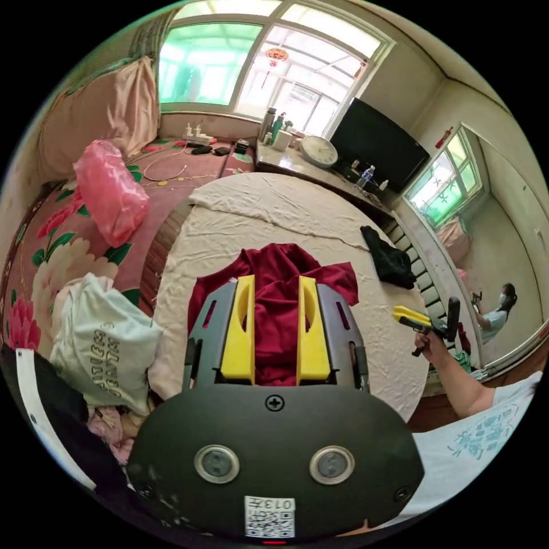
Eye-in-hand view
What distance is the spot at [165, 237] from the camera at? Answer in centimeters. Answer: Approx. 37.3 cm.
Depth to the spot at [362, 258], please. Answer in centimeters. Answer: Approx. 65.0 cm.
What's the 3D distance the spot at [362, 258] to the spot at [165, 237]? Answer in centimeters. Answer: Approx. 74.4 cm.
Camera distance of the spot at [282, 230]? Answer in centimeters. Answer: Approx. 54.4 cm.
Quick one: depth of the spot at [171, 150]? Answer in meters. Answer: Approx. 0.772 m.
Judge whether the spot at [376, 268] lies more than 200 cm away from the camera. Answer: No.
